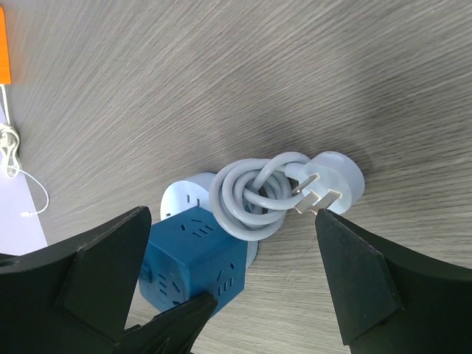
How far off is the cube located at (192, 258) from the hand's fingertips?
51 mm
